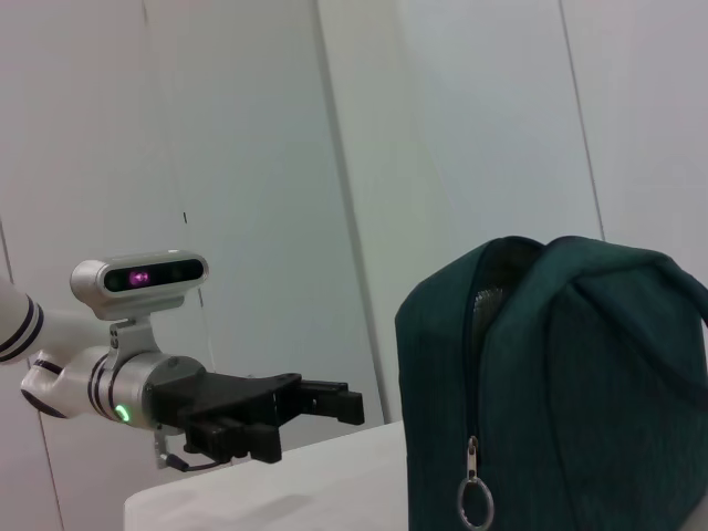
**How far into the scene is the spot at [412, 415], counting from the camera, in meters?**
0.374 meters

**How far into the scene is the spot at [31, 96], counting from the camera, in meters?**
1.339 meters

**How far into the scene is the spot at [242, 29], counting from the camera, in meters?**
1.393 meters

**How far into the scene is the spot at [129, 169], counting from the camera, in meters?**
1.373 meters

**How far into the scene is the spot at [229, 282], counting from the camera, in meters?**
1.420 meters

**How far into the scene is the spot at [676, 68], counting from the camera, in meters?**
0.604 meters

